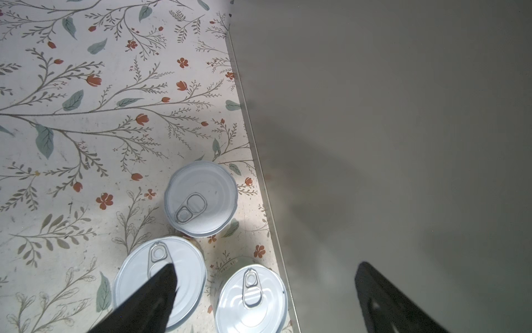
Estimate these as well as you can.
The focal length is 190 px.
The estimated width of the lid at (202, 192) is 7.2 centimetres.
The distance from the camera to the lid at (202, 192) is 19.9 centimetres.
